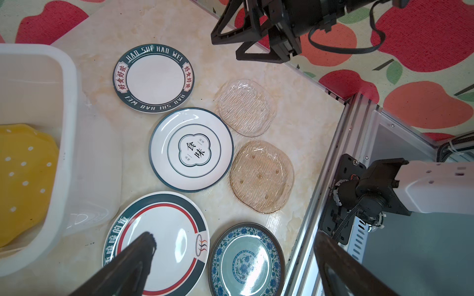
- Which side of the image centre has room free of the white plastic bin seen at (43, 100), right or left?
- Right
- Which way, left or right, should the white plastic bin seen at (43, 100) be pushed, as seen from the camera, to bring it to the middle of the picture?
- Right
